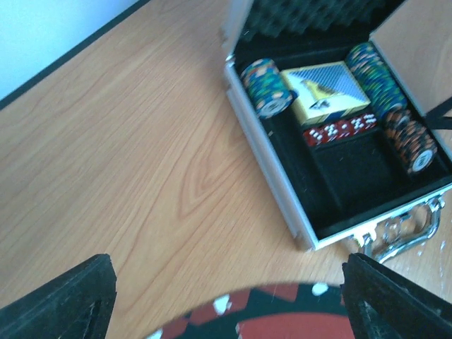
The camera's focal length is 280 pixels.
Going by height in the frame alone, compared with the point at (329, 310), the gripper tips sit higher.
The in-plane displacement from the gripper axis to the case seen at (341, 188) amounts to 12.0 cm right and 6.7 cm down.
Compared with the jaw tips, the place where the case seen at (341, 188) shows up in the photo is higher.
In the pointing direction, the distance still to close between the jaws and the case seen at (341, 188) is 18.4 cm.
